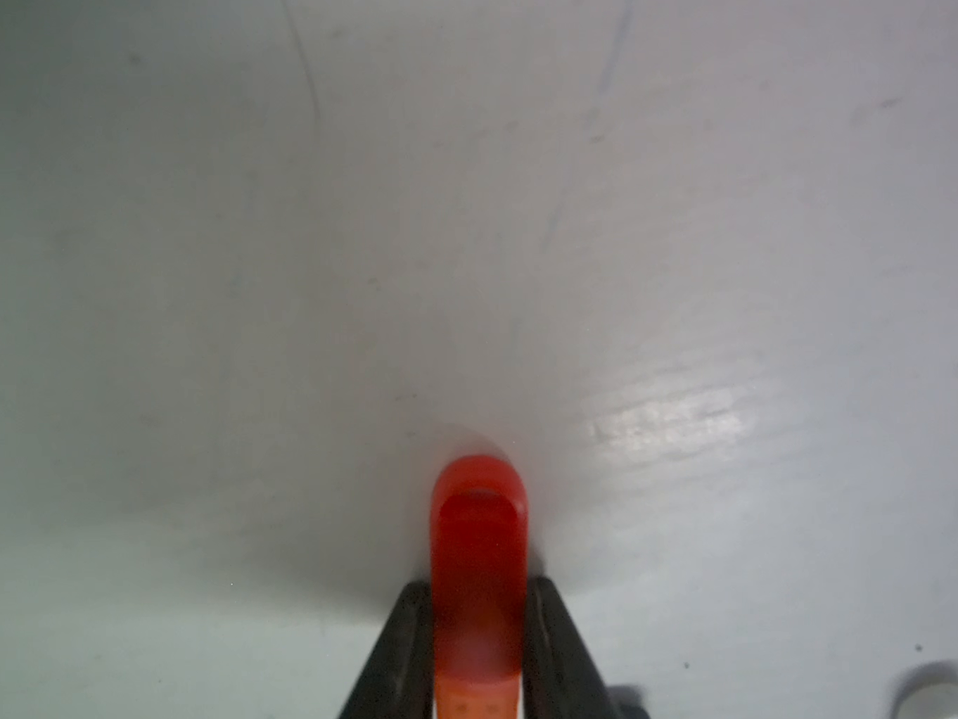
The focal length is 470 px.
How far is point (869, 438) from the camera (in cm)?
7.6
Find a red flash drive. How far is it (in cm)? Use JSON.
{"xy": [477, 494], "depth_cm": 7.5}
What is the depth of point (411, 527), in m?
0.082
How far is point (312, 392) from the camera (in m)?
0.072
